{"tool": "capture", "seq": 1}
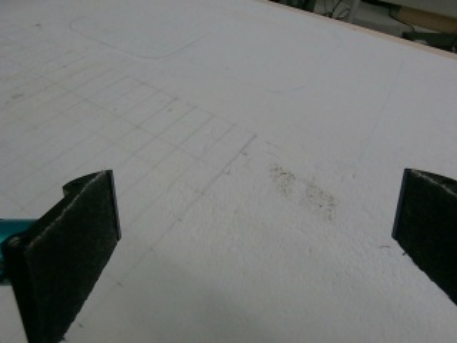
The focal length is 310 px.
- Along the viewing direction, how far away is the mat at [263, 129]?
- 9.6 in
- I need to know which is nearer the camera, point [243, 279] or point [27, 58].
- point [243, 279]
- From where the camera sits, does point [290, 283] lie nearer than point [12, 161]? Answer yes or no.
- yes
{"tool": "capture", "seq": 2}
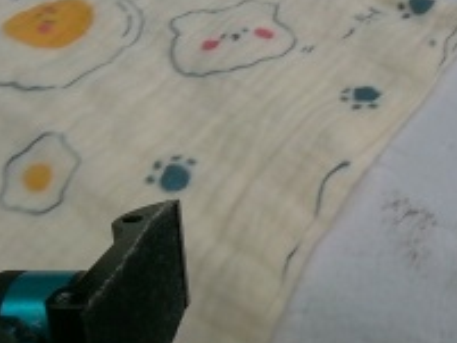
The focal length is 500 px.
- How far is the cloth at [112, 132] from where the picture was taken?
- 7.3 in
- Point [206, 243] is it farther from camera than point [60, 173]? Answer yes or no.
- no
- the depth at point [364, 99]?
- 7.2 in
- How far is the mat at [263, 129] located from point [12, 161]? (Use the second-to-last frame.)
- 7.0 in
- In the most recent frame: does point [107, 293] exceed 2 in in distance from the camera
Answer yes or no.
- yes
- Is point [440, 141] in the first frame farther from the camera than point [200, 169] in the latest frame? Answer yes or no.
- yes
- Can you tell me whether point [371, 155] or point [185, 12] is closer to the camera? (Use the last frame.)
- point [371, 155]
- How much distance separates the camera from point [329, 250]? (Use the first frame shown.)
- 6.9 in
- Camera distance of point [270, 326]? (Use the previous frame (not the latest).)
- 5.7 in
